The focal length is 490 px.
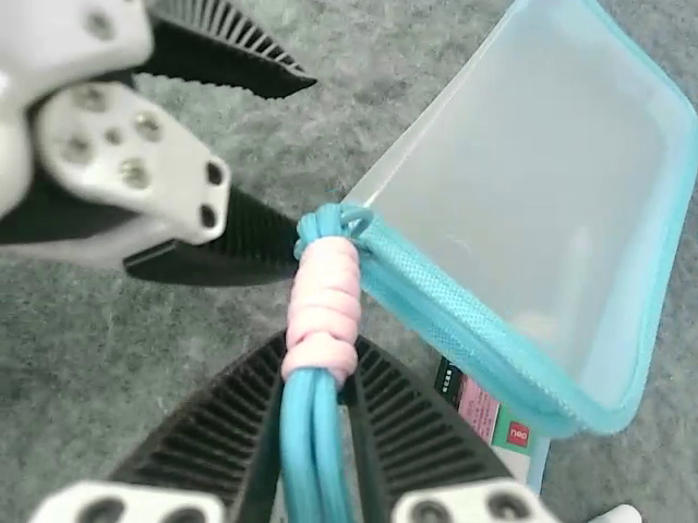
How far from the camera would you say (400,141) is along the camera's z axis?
9.62 inches

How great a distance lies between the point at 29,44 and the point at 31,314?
16.5cm

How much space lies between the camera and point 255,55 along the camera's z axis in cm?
14.0

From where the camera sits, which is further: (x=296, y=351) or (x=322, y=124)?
(x=322, y=124)

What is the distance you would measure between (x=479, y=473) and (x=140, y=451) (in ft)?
0.188

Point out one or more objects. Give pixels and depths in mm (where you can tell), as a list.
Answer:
- pink sleeve [321, 305]: 115 mm
- doubled teal cord [310, 458]
- pink label [476, 402]: 208 mm

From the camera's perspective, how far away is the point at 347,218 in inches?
5.24

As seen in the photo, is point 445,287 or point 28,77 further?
point 445,287

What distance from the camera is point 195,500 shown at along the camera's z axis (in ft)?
0.235

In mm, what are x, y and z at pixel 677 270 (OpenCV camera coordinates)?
(166, 5, 258)

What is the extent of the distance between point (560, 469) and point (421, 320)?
0.132 meters

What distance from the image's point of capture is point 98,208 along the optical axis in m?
0.090

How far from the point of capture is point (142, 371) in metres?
0.201

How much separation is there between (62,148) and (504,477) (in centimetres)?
8.7

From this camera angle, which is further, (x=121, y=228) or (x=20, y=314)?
(x=20, y=314)

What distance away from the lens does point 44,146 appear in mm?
74

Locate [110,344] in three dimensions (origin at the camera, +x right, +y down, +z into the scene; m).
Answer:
(-0.101, 0.034, 0.201)

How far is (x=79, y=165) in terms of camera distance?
3.08 inches
